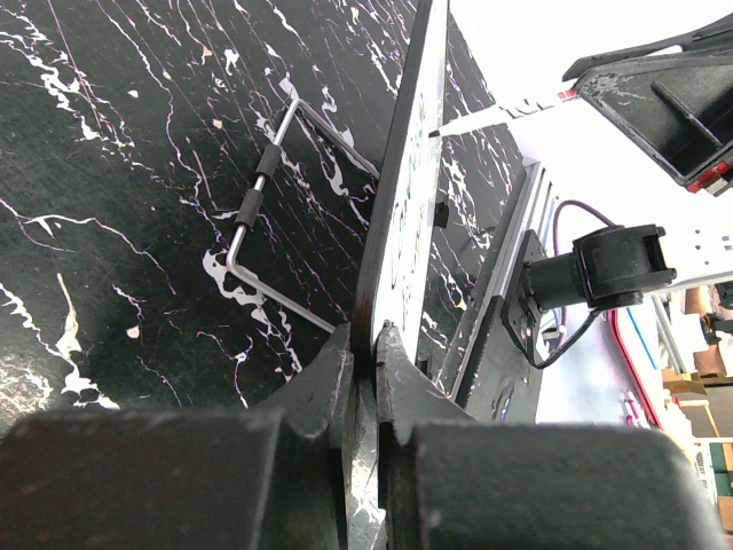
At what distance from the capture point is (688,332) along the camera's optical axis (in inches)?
54.11

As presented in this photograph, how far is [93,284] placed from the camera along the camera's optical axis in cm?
19.6

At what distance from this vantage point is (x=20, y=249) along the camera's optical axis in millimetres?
178

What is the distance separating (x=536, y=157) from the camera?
2.463 ft

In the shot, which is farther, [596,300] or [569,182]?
[569,182]

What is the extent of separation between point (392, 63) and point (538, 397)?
1.335 ft

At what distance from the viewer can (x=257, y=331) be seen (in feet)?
0.834

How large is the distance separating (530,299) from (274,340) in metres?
0.378

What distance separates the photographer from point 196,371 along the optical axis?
0.221m

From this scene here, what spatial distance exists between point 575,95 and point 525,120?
1.754ft

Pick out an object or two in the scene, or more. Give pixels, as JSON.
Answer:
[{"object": "bent wire stand", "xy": [258, 195]}, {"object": "thin board", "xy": [407, 195]}]

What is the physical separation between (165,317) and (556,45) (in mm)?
669

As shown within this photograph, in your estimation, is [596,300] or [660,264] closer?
[660,264]

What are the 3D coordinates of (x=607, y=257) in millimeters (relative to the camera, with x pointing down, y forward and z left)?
(-23, 472, -255)

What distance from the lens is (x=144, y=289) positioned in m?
0.212

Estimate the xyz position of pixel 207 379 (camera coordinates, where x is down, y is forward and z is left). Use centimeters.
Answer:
(5.1, 22.4, 8.1)

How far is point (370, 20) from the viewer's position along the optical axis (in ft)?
1.464

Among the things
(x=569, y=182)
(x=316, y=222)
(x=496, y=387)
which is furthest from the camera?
(x=569, y=182)
